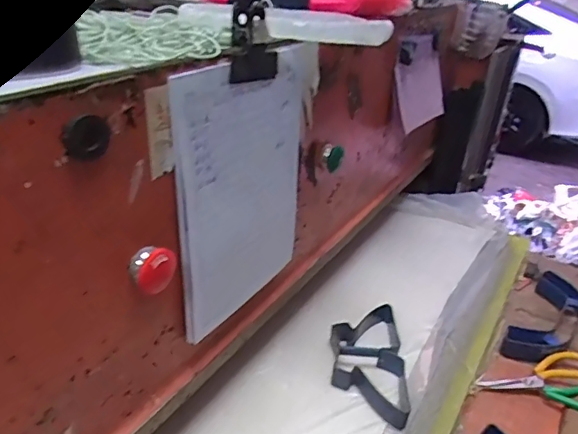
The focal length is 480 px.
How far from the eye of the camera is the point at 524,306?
2.820ft

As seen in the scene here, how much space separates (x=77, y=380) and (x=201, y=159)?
20.7 cm

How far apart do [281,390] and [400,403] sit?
0.15 meters

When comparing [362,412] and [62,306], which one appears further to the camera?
[362,412]

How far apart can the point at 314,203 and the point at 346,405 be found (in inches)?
10.54

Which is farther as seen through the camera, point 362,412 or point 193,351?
point 362,412

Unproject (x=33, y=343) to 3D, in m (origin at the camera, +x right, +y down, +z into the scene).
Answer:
(-0.180, 0.089, 0.338)

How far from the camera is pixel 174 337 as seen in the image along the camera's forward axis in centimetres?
47.6

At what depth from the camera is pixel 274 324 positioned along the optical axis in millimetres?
729

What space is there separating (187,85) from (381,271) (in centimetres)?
63.4

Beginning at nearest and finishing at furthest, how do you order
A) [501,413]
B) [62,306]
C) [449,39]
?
[62,306] → [501,413] → [449,39]

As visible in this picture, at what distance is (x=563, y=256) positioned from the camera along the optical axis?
2438mm

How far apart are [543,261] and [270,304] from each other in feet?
2.02

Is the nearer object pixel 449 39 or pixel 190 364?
pixel 190 364

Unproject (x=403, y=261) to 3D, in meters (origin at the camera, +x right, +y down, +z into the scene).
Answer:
(0.226, 0.087, 0.952)

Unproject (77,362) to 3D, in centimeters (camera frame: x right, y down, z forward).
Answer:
(-16.6, 11.4, 37.7)

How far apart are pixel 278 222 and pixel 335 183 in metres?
0.17

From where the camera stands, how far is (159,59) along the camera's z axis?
1.262ft

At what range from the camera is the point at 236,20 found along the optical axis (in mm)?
442

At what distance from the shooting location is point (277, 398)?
0.62 meters

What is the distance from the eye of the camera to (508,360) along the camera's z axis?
2.395 ft

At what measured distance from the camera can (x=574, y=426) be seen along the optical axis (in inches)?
24.07

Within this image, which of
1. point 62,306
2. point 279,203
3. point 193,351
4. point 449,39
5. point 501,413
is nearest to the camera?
point 62,306
